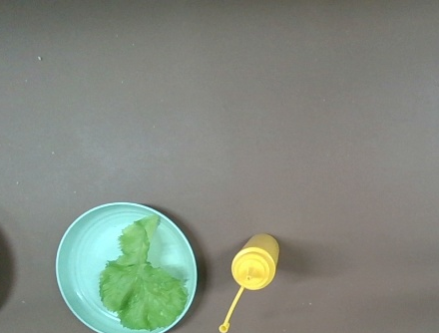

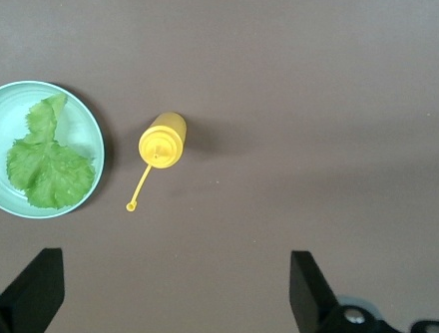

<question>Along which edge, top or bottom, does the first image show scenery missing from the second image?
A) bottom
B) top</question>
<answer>B)</answer>
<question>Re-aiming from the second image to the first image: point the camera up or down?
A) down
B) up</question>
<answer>B)</answer>
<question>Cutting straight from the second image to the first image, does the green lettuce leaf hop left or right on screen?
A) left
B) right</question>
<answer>B)</answer>
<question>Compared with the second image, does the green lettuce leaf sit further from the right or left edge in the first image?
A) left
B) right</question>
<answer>A)</answer>
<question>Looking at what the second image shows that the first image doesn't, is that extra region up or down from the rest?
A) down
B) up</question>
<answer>A)</answer>
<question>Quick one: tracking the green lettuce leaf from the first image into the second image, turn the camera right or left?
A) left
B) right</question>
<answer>A)</answer>
